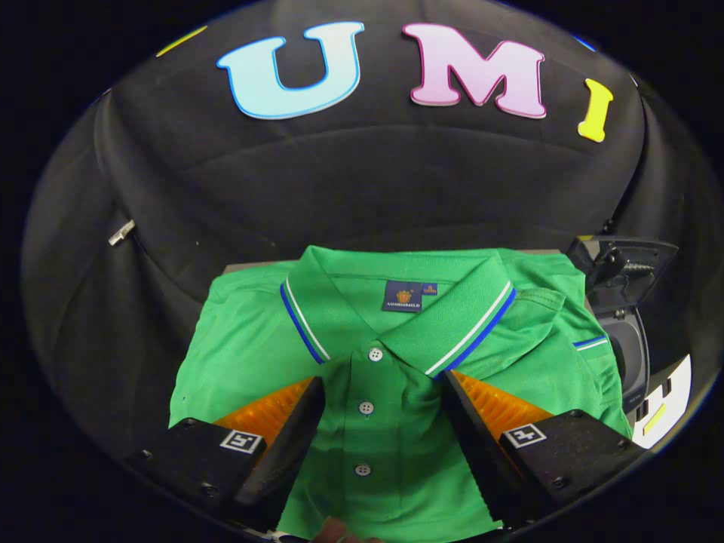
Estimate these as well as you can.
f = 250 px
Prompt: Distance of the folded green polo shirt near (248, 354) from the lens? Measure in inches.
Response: 7 in

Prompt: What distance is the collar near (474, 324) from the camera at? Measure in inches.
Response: 6 in

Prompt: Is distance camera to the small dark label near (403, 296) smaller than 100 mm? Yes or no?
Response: no

